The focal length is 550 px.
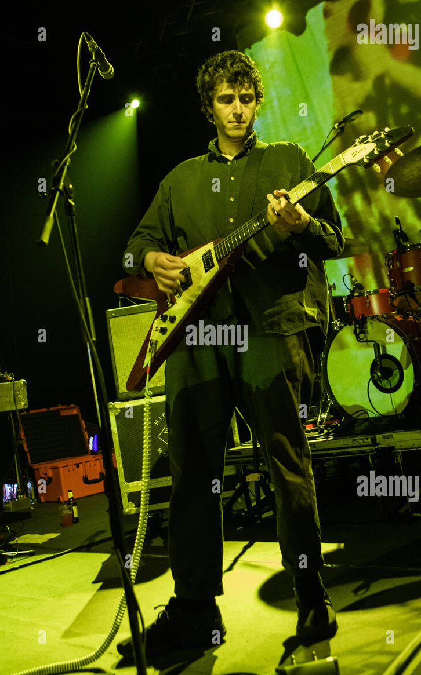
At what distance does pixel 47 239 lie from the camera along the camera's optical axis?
56.9 inches

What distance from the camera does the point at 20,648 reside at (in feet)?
6.45

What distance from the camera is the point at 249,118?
2173mm

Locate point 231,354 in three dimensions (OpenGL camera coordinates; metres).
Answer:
(0.07, -0.06, -1.94)

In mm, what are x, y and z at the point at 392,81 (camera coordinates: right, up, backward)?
(1647, 2304, -5087)

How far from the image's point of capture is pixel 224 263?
1924 millimetres

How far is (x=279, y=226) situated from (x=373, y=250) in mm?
3627

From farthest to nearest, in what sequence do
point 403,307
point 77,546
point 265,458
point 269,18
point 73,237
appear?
1. point 269,18
2. point 403,307
3. point 77,546
4. point 265,458
5. point 73,237

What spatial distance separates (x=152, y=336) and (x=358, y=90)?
432 cm

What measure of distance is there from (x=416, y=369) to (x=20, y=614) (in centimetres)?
327

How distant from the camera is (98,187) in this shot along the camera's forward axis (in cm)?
719

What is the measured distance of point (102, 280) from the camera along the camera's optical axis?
7.17 meters

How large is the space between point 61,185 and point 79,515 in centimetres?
410

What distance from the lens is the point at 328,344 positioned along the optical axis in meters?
5.10

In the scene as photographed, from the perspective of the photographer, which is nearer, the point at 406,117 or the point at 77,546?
the point at 77,546

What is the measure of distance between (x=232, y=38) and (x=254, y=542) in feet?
18.3

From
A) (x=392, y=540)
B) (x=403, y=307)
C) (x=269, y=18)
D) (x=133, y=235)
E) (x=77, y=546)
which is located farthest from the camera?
(x=269, y=18)

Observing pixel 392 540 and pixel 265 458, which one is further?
pixel 392 540

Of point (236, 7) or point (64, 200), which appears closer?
point (64, 200)

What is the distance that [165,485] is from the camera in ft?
11.9

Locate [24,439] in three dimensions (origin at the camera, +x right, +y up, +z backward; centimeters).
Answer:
(-215, -118, -637)

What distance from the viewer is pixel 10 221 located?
666 cm

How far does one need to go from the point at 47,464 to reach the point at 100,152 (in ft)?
13.1
